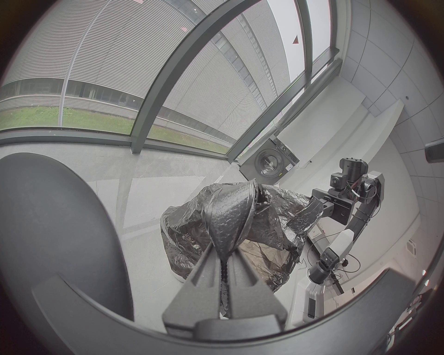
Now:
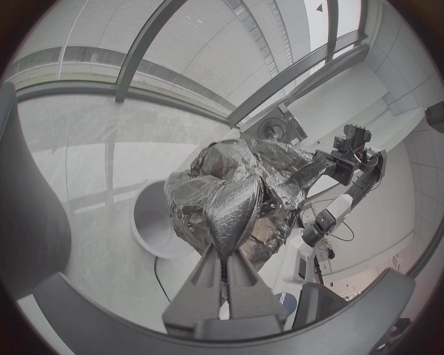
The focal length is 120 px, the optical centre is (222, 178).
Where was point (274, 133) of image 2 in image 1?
[270, 161]
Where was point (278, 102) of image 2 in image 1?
[269, 134]
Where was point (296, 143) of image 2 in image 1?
[290, 168]
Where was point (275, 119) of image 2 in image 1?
[268, 150]
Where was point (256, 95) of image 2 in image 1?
[247, 130]
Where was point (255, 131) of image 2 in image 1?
[252, 163]
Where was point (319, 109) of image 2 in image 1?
[307, 132]
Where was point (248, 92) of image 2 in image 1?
[239, 129]
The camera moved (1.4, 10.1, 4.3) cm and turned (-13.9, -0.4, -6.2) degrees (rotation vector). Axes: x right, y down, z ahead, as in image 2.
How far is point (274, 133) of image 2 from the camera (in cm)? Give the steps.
Same point in image 1: (270, 161)
Lens distortion: too large to triangulate
Depth ≈ 162.4 cm
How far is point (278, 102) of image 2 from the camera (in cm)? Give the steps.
Same point in image 1: (269, 134)
Lens distortion: too large to triangulate
Depth ≈ 149.0 cm
